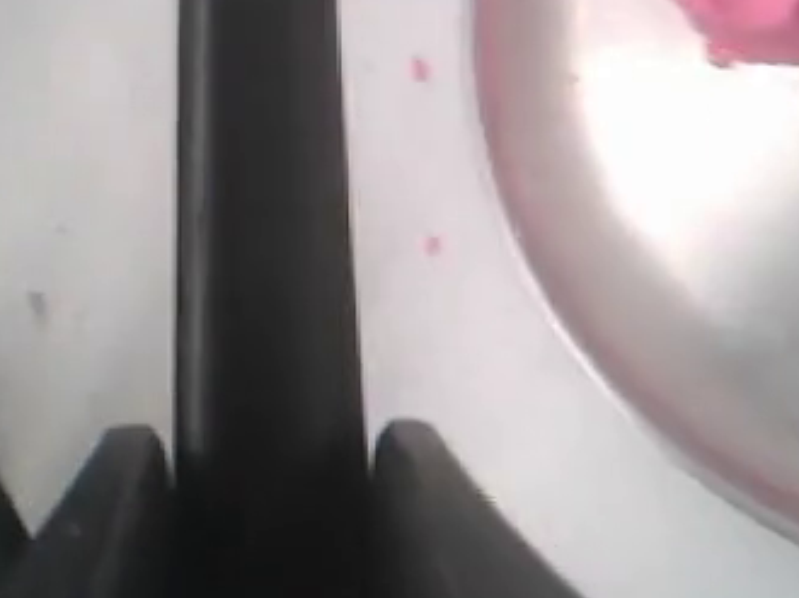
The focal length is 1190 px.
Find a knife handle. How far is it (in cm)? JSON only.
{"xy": [260, 219], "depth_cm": 11.9}
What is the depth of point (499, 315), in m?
0.336
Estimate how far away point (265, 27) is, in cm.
12.6
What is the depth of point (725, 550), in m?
0.283
